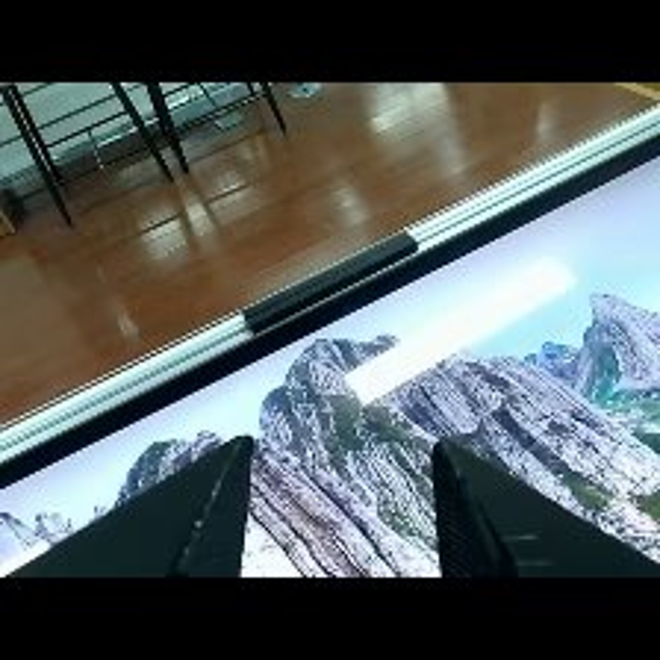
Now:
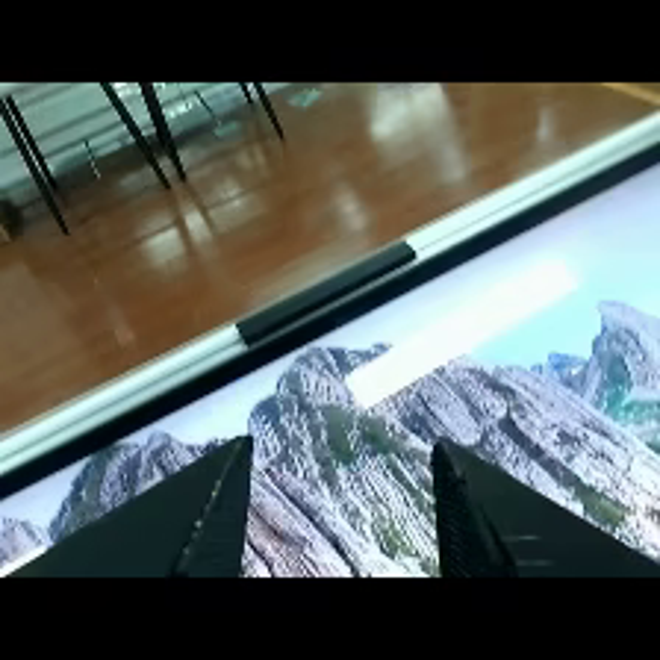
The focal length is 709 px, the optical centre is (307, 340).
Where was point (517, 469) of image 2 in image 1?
[511, 458]
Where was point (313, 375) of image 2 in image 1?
[321, 367]
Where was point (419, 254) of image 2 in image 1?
[422, 246]
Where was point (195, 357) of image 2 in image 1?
[200, 346]
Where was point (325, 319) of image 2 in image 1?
[329, 312]
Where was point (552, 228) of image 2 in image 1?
[548, 225]
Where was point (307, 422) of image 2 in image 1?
[316, 411]
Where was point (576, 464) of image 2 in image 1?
[564, 452]
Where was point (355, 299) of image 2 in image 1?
[359, 288]
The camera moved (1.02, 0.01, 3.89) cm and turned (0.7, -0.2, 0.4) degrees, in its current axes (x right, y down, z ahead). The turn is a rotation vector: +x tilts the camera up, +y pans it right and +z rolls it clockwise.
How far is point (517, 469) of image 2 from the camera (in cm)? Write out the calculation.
In image 1: (511, 458)
Lens distortion: small
Without the rotation = (511, 458) rotated by (-0.7, 0.2, -0.4) degrees = (515, 466)
Parallax in y = 466 − 469 = -3 px, too small to triangulate
Depth ≈ 72.3 cm
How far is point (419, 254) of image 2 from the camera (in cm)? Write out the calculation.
In image 1: (422, 246)
Lens distortion: small
Without the rotation = (422, 246) rotated by (-0.7, 0.2, -0.4) degrees = (424, 254)
Parallax in x = 424 − 419 = 5 px, too small to triangulate
Depth ≈ 102.3 cm
